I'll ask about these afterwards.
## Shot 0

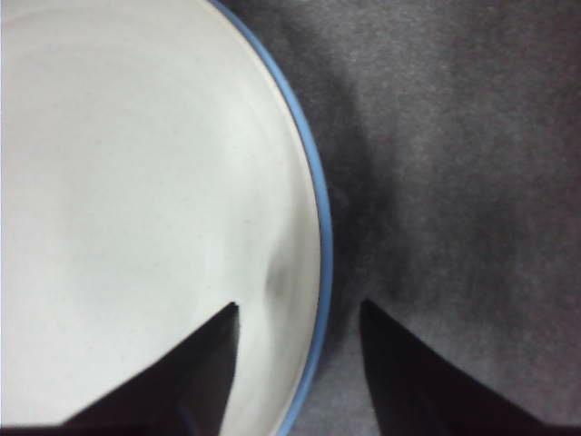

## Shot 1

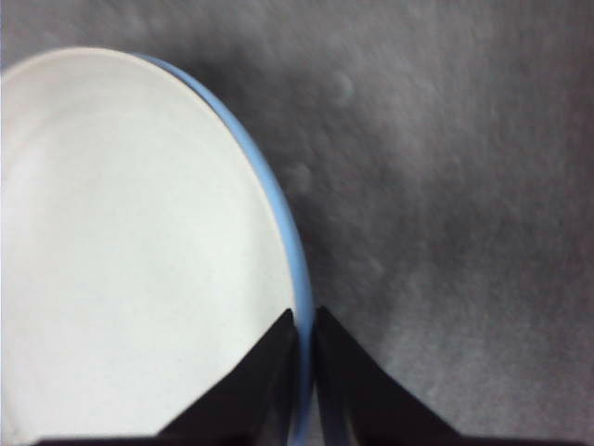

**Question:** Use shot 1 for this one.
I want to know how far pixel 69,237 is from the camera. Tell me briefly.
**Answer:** 18.4 cm.

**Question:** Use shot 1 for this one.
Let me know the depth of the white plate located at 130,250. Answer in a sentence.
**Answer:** The white plate located at 130,250 sits about 16.6 cm away.

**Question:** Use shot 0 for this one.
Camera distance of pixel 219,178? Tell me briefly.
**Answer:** 14.5 cm, roughly.

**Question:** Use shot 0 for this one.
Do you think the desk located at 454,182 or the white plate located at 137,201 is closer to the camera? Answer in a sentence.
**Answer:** The nearer one is the desk.

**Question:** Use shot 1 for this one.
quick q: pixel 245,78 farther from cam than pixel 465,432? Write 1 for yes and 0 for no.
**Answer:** 1

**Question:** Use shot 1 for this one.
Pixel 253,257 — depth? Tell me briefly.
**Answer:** Maybe 13.7 cm.

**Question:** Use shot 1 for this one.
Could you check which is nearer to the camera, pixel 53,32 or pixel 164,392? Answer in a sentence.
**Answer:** That's pixel 164,392.

